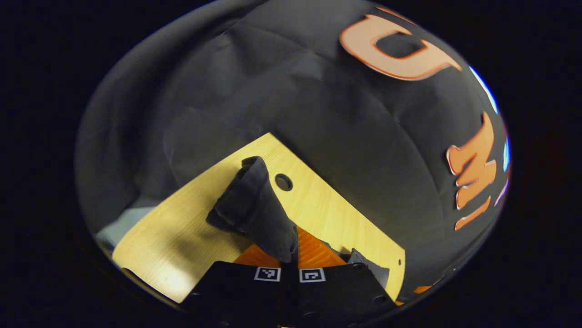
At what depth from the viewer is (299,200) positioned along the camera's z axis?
0.405 meters

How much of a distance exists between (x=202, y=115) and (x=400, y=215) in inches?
35.27

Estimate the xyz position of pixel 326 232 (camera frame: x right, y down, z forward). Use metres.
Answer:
(0.106, 0.216, 0.376)

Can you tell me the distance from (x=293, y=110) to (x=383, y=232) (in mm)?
732

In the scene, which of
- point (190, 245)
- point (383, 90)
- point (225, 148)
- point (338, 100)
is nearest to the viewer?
point (190, 245)

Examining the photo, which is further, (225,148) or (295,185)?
(225,148)

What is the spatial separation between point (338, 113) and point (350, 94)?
0.073m

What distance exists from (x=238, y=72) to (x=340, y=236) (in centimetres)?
68.2

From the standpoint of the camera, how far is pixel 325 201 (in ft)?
1.557

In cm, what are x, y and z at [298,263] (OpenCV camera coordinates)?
(0.5, 7.7, 8.2)

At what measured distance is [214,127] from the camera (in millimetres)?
498

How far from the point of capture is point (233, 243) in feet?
0.698

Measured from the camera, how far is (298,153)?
1.768 feet

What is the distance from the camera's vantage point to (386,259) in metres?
0.428

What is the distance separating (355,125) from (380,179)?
216 millimetres

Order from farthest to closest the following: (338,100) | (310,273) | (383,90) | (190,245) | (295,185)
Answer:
1. (295,185)
2. (338,100)
3. (383,90)
4. (190,245)
5. (310,273)

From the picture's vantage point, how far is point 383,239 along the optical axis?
536 millimetres

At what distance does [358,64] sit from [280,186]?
1.441 ft

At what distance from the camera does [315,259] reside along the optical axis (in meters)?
0.085

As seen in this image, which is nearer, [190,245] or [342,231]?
[190,245]

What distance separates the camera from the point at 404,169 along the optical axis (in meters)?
0.343

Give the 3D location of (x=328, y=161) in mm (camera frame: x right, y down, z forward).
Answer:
(133, -22, 490)

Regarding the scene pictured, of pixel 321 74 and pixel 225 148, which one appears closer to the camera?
pixel 321 74
